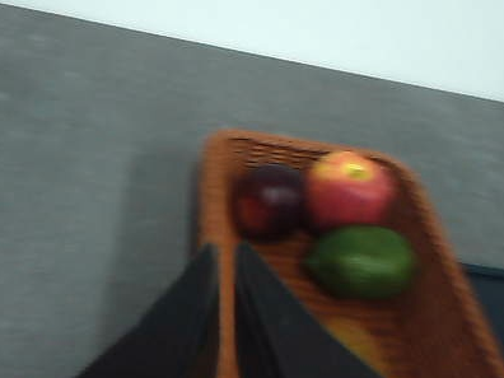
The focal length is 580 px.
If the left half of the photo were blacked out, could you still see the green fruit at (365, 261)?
Yes
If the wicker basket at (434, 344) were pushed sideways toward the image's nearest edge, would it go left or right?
Right
